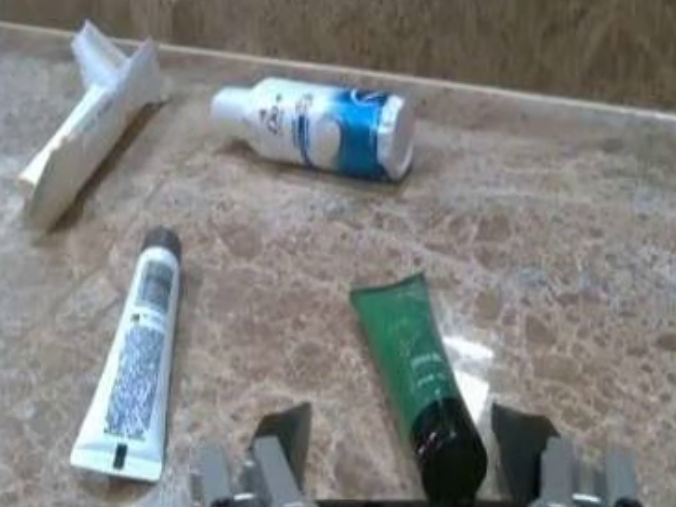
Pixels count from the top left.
Q: Pixel (578, 325) to the green tube at pixel (416, 370), how far? I need it in cm. Round it.
A: about 8 centimetres
Q: If I drew a straight line from pixel (84, 156) to pixel (400, 205), how long would it be? I need it in cm. Round it.
A: about 21 centimetres
Q: how far between pixel (630, 149) and pixel (468, 340)
I need it in cm. Round it.
A: about 16 centimetres
